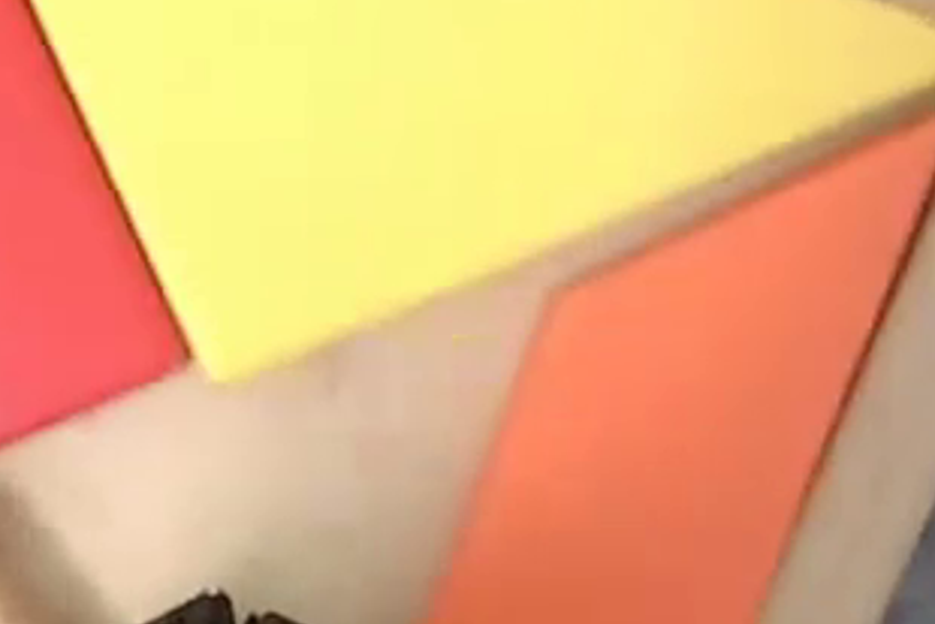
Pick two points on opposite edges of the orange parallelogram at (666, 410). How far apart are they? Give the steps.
Physical span ≈ 2.6 cm
Endpoints: (527, 354), (811, 470)
Span in pixels = √((811 − 527)² + (470 − 354)²) = 307 px
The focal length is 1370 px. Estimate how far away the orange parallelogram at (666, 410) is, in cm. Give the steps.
Depth = focal length × physical span ÷ span in pixels = 1370 × 2.6 ÷ 307 = 11.6 cm
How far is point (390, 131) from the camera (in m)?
0.11
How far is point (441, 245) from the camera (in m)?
0.12
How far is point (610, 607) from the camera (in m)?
0.12
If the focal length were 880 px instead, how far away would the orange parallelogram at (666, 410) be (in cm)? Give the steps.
Depth = focal length × physical span ÷ span in pixels = 880 × 2.6 ÷ 307 = 7.5 cm
